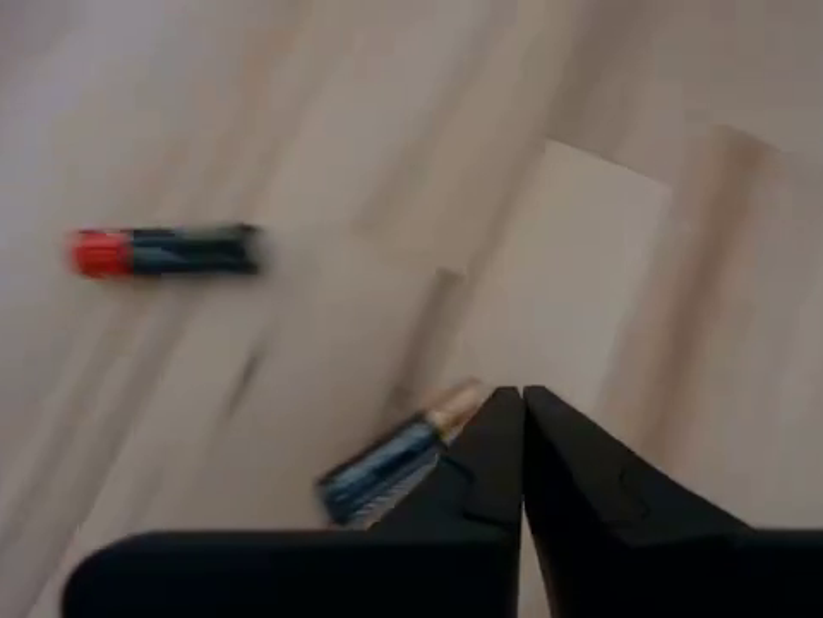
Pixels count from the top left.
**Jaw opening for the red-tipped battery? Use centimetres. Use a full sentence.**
Edge to edge, the red-tipped battery spans 1.3 cm.

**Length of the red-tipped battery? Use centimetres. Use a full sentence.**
The maximum extent of the red-tipped battery is roughly 5.3 cm.

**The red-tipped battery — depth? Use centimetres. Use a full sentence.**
From the lens, the red-tipped battery is about 15.4 cm away.

